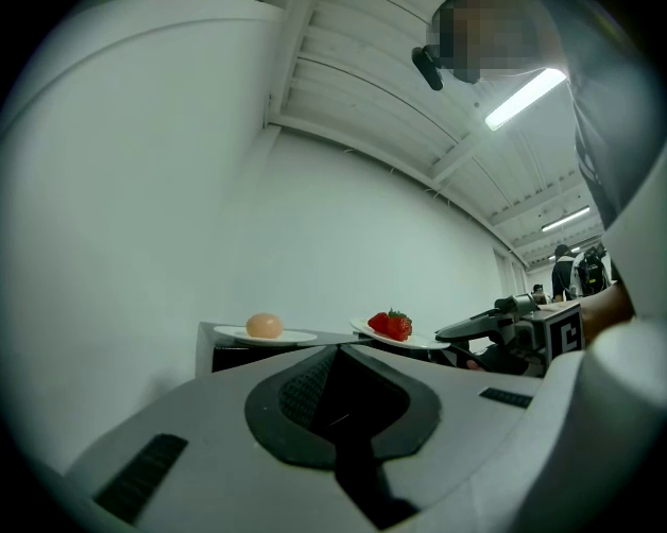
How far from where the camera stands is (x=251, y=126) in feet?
2.822

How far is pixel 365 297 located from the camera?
3.598 feet

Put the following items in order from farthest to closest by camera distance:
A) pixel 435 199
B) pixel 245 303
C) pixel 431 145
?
pixel 435 199 → pixel 431 145 → pixel 245 303

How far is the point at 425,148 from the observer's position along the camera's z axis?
1375mm

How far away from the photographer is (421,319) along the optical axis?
1.223m

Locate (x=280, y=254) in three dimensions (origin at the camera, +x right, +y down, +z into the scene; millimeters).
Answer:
(-326, -76, 967)

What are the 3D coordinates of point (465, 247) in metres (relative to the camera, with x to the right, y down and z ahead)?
(1.741, -0.245, 1.746)

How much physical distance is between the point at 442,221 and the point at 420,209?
39.6cm

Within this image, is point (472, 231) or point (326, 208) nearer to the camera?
point (326, 208)

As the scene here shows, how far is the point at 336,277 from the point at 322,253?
0.188 metres

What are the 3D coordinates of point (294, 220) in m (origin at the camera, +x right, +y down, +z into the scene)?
(-0.265, -0.316, 1.058)

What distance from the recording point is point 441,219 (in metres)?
1.689

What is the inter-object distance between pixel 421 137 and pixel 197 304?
230.9 centimetres

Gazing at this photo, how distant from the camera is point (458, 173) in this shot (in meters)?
1.540

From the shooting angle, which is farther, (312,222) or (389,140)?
(389,140)

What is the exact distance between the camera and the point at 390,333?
0.212 meters

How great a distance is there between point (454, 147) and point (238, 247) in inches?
89.93

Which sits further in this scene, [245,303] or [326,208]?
[326,208]

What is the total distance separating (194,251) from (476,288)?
2.713 meters

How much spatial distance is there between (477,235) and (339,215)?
92.41 inches

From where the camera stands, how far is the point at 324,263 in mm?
1056

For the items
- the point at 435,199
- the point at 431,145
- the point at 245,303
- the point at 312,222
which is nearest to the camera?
the point at 245,303

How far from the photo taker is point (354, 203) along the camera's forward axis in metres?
1.275
